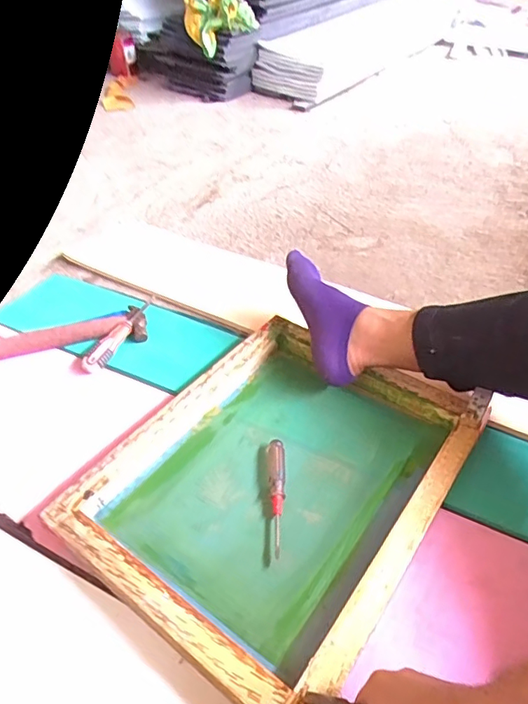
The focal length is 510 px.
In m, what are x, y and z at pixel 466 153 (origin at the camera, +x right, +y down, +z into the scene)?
(0.560, -0.549, 1.399)

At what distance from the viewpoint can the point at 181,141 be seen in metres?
1.47

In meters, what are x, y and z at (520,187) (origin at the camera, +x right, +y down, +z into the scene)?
(0.626, -0.401, 1.231)

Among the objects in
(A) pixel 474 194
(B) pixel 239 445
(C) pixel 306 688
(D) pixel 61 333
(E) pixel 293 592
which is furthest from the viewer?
(A) pixel 474 194

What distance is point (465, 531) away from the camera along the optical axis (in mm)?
598

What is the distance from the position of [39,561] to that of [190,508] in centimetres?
17.8

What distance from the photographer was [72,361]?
0.81 meters

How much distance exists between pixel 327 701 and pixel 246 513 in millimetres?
227

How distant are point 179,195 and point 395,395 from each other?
2.571ft

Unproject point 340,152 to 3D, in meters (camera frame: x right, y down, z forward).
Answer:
(0.208, -0.540, 1.381)

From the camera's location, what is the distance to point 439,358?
642 mm

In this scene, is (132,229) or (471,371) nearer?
(471,371)

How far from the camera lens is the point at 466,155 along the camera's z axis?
1.39 m

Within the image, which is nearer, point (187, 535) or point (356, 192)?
point (187, 535)

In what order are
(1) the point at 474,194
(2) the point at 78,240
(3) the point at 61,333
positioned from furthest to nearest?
(1) the point at 474,194
(2) the point at 78,240
(3) the point at 61,333

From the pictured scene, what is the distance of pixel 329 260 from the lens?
1.06 metres

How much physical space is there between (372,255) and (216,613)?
2.495 ft

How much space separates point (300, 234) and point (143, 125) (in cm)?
74.6

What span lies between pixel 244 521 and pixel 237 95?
149.5 cm

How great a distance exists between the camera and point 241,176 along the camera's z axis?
1321 mm

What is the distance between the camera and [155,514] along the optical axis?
0.63 metres

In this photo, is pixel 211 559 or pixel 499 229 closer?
pixel 211 559

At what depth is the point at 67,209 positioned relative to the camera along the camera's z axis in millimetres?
1204
